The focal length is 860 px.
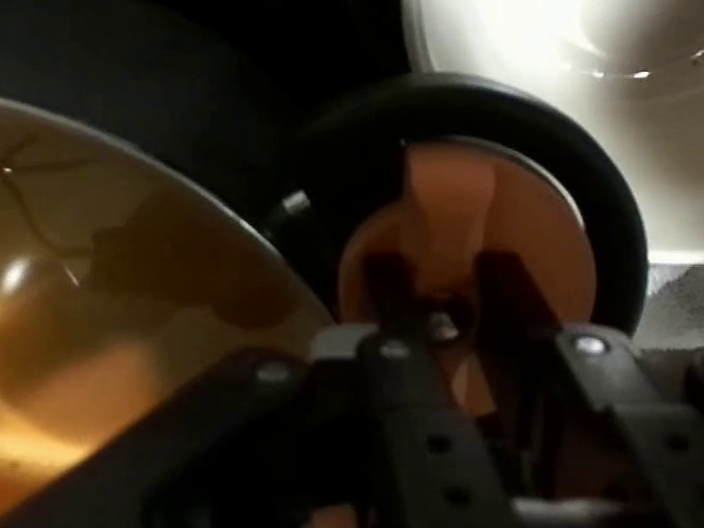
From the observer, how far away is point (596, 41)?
0.928 feet

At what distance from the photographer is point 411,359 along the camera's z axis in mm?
125

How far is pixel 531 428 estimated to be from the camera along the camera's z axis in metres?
0.140

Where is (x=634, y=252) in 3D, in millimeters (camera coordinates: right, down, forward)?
(54, -3, 172)

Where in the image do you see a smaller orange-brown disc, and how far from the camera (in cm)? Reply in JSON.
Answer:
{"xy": [548, 249], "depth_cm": 16.6}

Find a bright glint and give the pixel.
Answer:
(443, 327)

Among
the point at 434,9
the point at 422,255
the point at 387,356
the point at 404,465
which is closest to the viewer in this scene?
the point at 404,465

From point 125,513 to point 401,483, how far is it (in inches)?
1.16

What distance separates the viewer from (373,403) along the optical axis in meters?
0.110

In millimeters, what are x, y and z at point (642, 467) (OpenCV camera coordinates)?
(31, 22, 97)

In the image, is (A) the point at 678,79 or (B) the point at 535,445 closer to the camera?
(B) the point at 535,445

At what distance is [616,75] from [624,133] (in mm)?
23

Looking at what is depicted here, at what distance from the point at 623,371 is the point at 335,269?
63 mm

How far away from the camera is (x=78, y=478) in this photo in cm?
9.7

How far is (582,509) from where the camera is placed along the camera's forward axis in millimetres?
100

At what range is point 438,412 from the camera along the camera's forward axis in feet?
0.347

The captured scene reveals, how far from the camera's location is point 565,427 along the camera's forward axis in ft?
0.409

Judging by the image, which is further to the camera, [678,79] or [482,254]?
[678,79]
